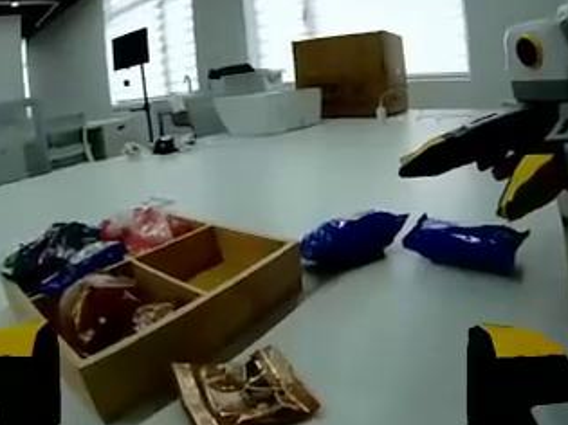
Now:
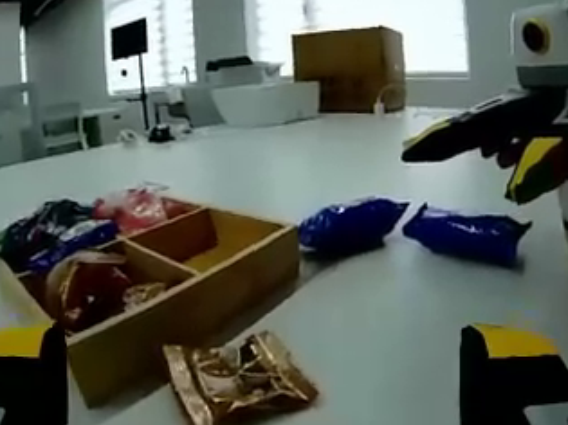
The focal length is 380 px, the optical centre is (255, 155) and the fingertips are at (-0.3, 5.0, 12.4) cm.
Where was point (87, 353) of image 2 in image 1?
[101, 373]
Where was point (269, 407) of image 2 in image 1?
[272, 421]
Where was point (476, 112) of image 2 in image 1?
[472, 126]
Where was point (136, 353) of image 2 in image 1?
[147, 372]
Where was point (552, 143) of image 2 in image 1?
[544, 159]
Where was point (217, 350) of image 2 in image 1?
[224, 366]
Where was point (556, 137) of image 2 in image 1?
[548, 154]
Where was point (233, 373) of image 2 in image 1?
[239, 388]
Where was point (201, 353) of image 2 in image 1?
[208, 370]
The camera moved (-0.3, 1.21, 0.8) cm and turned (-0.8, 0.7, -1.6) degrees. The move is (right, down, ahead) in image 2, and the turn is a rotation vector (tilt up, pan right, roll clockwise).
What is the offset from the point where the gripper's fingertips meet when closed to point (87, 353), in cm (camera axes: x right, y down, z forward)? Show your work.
In image 1: (101, 373)
Lens distortion: too large to triangulate
Depth: about 16.3 cm
Right of the camera: about -8.7 cm
Down from the camera: about 10.3 cm
From the fingertips = (right, down, depth) - fingertips = (-8.7, 10.3, 16.3) - (-0.3, 5.0, 12.4) = (-8.4, 5.3, 3.9) cm
Would the fingertips close on that exact spot? no
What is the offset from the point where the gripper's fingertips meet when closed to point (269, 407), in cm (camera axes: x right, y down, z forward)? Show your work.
In image 1: (272, 421)
Lens distortion: too large to triangulate
Depth: about 16.0 cm
Right of the camera: about 0.7 cm
Down from the camera: about 12.7 cm
From the fingertips = (right, down, depth) - fingertips = (0.7, 12.7, 16.0) - (-0.3, 5.0, 12.4) = (1.0, 7.7, 3.6) cm
Would the fingertips close on that exact spot? no
